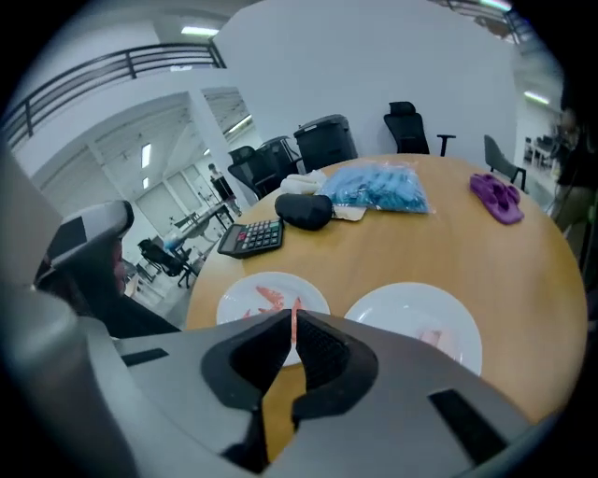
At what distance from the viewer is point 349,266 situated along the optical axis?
0.197 m

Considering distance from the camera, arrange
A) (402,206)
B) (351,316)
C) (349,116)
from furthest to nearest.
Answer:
(349,116), (402,206), (351,316)

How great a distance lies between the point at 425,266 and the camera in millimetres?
148

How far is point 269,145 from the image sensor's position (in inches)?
61.17

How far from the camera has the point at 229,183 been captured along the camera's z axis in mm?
2014

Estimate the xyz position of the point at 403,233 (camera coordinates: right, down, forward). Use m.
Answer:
(0.178, -0.012, 0.201)

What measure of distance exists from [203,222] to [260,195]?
103.6 centimetres

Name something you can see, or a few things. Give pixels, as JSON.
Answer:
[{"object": "thin pink shrimp", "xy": [292, 327]}]

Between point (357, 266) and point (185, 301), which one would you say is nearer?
point (357, 266)

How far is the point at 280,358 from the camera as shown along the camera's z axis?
87 millimetres

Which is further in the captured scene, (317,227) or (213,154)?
(213,154)

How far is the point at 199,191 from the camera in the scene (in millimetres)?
4172

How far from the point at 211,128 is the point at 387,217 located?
2405 mm

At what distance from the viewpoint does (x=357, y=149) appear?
1.621 metres

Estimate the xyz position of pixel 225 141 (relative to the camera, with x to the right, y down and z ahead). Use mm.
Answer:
(-1036, -1466, 1689)

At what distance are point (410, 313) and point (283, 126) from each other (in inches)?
98.12

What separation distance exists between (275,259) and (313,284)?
0.101 metres

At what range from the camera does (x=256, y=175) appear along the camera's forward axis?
145.2 centimetres
